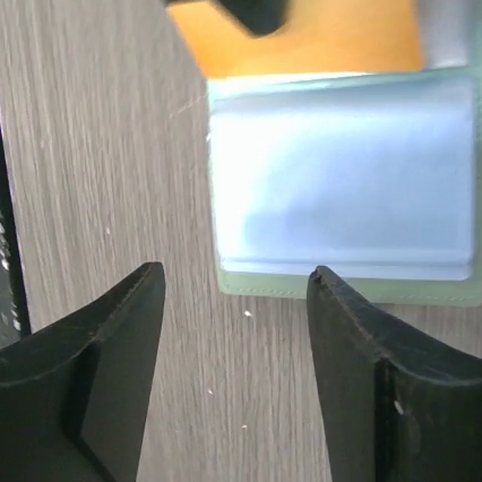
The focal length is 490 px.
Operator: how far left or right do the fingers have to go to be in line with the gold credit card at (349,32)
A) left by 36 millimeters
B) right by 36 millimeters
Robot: B) right by 36 millimeters
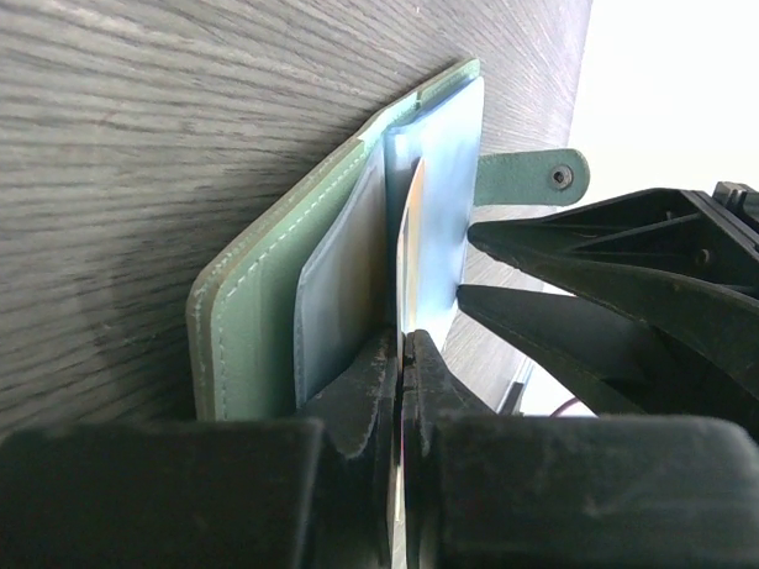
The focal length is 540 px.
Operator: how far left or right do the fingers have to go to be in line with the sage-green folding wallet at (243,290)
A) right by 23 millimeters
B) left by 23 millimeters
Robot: B) left by 23 millimeters
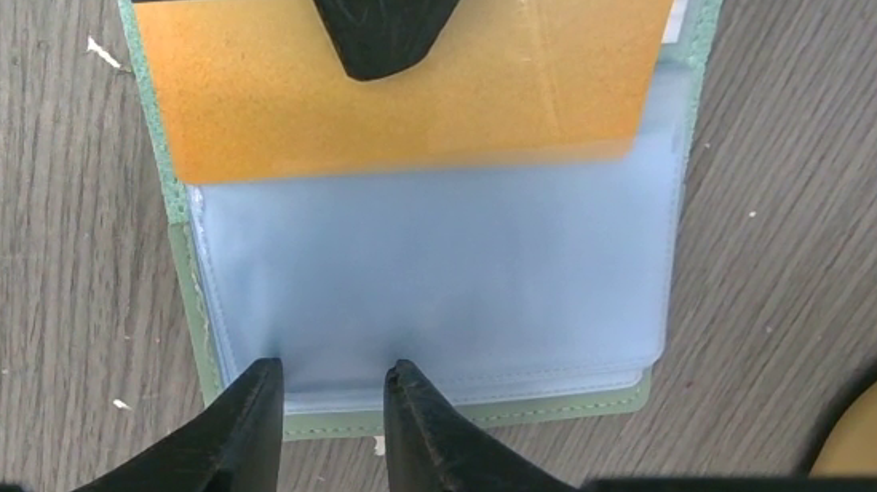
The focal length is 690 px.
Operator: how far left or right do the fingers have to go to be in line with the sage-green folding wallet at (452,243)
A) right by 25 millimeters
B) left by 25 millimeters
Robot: A) right by 25 millimeters
